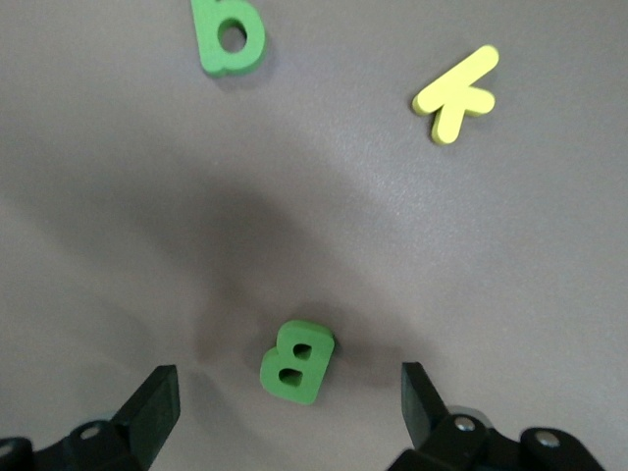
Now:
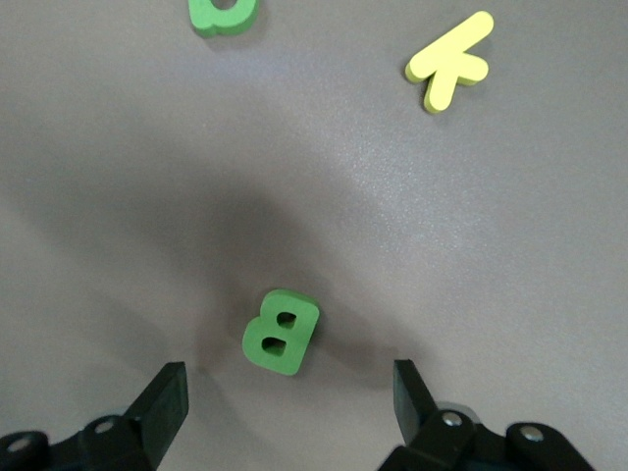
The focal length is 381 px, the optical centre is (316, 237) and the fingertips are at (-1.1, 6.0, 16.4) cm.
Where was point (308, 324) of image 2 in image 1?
[324, 355]
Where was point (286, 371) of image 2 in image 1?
[303, 401]
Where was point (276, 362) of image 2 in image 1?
[293, 392]
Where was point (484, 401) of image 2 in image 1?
[496, 406]
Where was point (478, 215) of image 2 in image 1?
[487, 241]
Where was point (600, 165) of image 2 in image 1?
[607, 189]
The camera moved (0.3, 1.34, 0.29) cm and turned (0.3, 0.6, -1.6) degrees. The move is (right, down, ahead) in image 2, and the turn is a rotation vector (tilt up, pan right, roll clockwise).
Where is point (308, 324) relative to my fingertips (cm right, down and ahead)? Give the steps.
In image 1: (324, 355)
Lens distortion: small
Corrected for the turn = (324, 355) rotated by (-0.3, -0.6, 1.6) degrees = (317, 357)
Shift in y = 357 - 324 = 33 px
Pixels from centre = 357 - 237 = 120 px
Depth = (focal length · move down - pixels from centre · move ahead) / shift = (381 · 1.34 - 120 · 0.29) / 33 = (510.54 - 34.8) / 33 = 475.74 / 33 = 14.4 cm
Right of the camera = (x - centre x) · depth / focal length = (308 - 316) · 14.4 / 381 = -0.3 cm
Down from the camera = (y - centre y) · depth / focal length = (324 - 237) · 14.4 / 381 = 3.3 cm
From the fingertips = (right, down, depth) - fingertips = (-0.3, 3.3, 14.4) - (-1.1, 6.0, 16.4) = (0.8, -2.7, -2.0) cm
Between the fingers? no
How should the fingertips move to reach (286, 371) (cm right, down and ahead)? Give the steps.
In image 1: (303, 401)
Lens distortion: small
Corrected for the turn = (303, 401) rotated by (-0.3, -0.6, 1.6) degrees = (294, 403)
Shift in y = 403 - 371 = 32 px
Pixels from centre = 403 - 237 = 166 px
Depth = (focal length · move down - pixels from centre · move ahead) / shift = (381 · 1.34 - 166 · 0.29) / 32 = (510.54 - 48.14) / 32 = 462.4 / 32 = 14.4 cm
Right of the camera = (x - centre x) · depth / focal length = (286 - 316) · 14.4 / 381 = -1.1 cm
Down from the camera = (y - centre y) · depth / focal length = (371 - 237) · 14.4 / 381 = 5.1 cm
From the fingertips = (right, down, depth) - fingertips = (-1.1, 5.1, 14.4) - (-1.1, 6.0, 16.4) = (0.0, -0.9, -2.0) cm
Between the fingers? maybe
